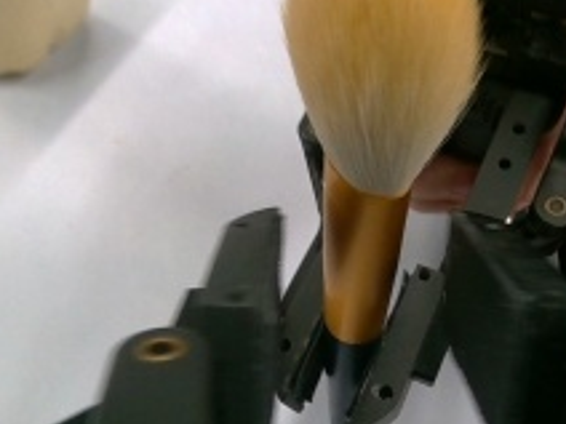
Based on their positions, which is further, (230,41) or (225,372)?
(230,41)

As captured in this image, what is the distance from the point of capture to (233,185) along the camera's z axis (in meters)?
0.292

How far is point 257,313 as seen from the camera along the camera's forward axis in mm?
74

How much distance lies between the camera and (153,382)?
64mm

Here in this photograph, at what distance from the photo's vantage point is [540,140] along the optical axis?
0.456 ft

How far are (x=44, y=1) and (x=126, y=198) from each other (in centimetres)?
9.6

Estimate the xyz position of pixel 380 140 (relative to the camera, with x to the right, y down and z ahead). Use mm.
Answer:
(11, -8, 68)

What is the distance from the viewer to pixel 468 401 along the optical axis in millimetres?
254

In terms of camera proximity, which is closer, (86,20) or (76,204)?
(76,204)

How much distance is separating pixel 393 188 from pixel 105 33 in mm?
294

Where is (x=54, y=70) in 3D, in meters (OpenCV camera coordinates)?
(-0.116, -0.071, 0.305)

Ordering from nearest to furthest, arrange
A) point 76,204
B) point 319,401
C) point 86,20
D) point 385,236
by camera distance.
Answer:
point 385,236
point 319,401
point 76,204
point 86,20

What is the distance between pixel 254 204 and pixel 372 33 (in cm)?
22.7

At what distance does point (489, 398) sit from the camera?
3.13 inches

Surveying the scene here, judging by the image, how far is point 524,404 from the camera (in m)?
0.074

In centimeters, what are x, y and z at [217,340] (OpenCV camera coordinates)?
(-0.8, 1.7, 7.4)

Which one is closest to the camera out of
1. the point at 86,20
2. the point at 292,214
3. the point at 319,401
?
the point at 319,401

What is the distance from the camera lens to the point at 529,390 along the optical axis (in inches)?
2.88

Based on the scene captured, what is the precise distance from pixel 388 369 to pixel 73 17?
0.267 meters

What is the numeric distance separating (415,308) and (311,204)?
17.8 centimetres

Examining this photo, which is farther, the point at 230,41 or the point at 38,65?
the point at 230,41

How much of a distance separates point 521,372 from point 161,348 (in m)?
0.046

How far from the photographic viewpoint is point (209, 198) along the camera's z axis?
0.283 m
